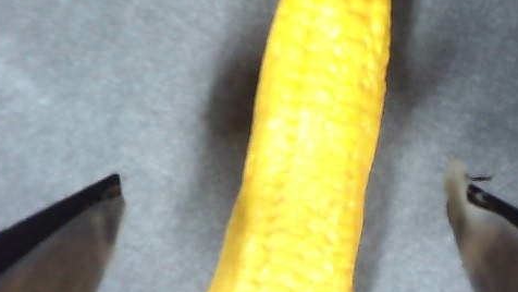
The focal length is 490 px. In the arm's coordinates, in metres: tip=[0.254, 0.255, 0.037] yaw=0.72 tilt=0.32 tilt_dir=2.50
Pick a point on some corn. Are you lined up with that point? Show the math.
Corn: pixel (286, 263)
Spot straight below the gripper: (288, 188)
Offset right in the picture ~ 0.000 m
Offset up in the picture ~ -0.016 m
Picture right, in the arm's axes = (cos(yaw), sin(yaw)) = (cos(0.72), sin(0.72)) = (0.752, 0.659)
Picture up, in the arm's axes = (-sin(yaw), cos(yaw)) = (-0.659, 0.752)
Move = offset right * picture right + offset up * picture up = 0.000 * (0.752, 0.659) + (-0.016) * (-0.659, 0.752) = (0.011, -0.012) m
Target = tip + move = (0.254, 0.255) + (0.011, -0.012) = (0.265, 0.243) m
Length of the move = sqrt(0.011**2 + (-0.012)**2) = 0.016 m
Lined up (within 0.02 m)? 0.016 < 0.02, so yes
